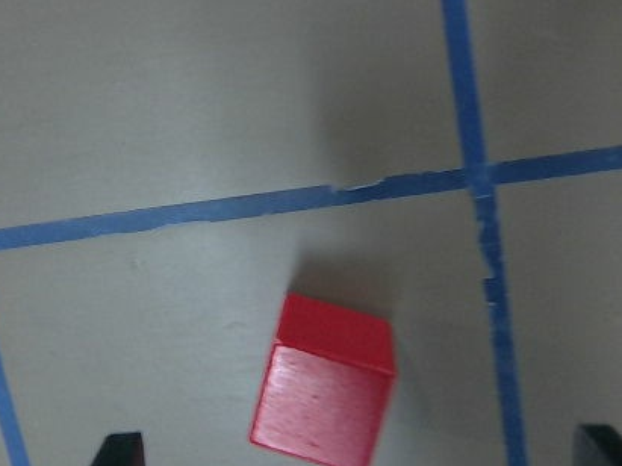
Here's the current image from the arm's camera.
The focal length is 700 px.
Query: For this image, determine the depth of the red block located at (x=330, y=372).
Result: Its depth is about 25.2 centimeters.
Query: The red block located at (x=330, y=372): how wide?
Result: Roughly 4.5 centimeters.
